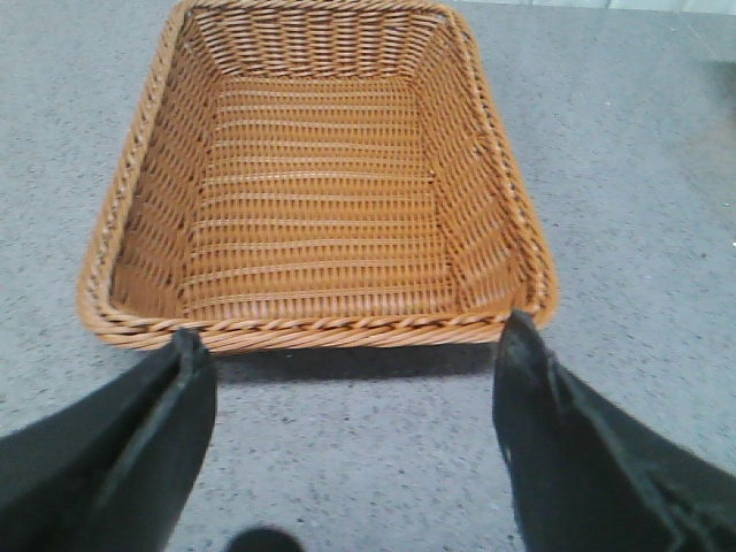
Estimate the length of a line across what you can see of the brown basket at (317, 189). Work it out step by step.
Real size ≈ 24.2 cm
Edges: (115, 175), (519, 175)
Apparent size = 519 - 115 = 404 px
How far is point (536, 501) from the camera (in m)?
0.093
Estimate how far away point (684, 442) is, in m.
0.316
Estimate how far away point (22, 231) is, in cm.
38.2
